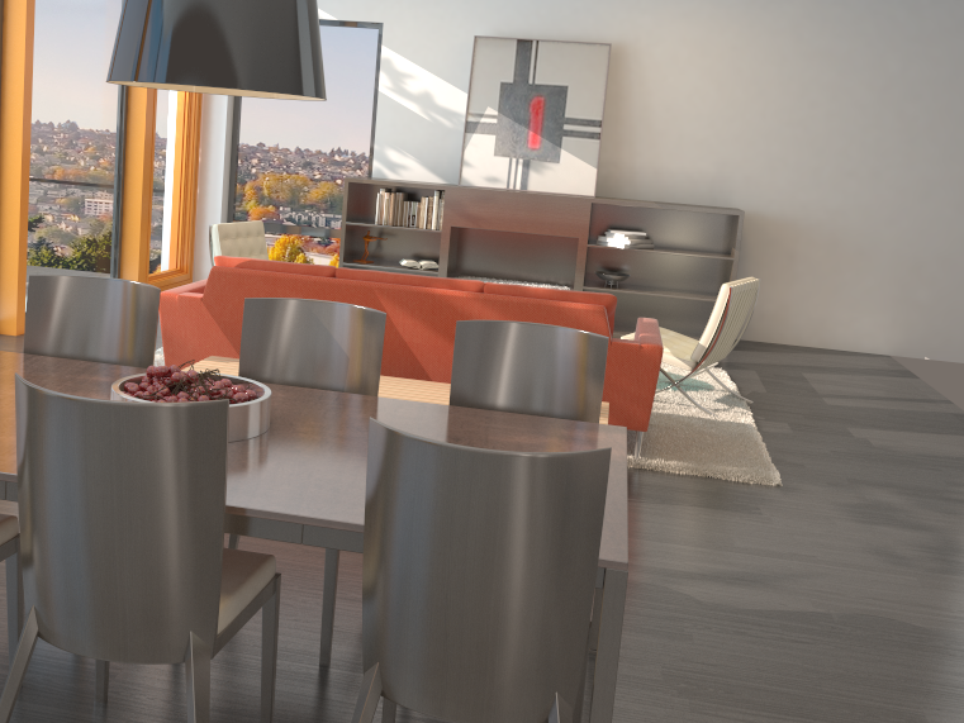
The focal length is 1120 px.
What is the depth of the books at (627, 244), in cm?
964.1
